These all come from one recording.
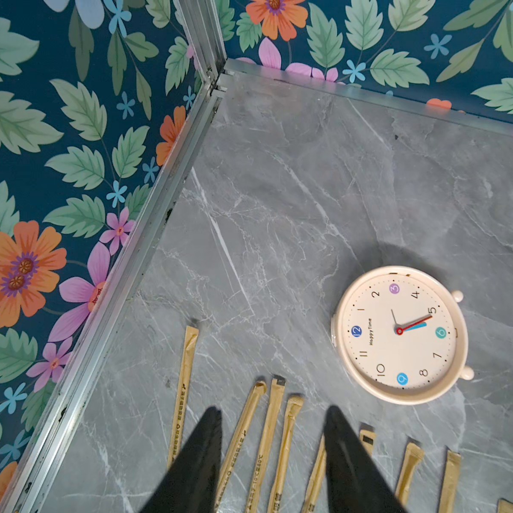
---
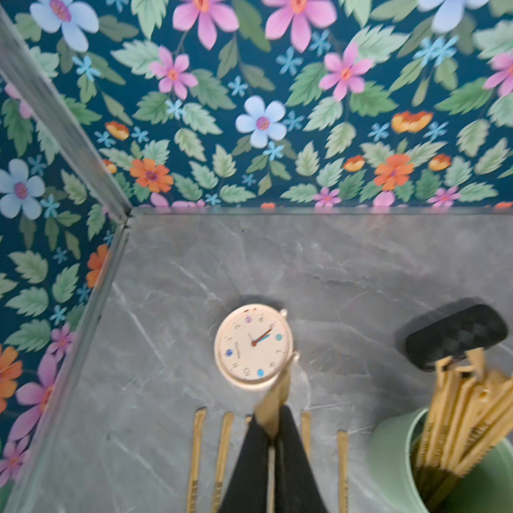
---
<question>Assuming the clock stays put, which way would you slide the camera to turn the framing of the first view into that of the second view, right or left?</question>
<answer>Right</answer>
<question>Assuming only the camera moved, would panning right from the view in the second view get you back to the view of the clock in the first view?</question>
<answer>No</answer>
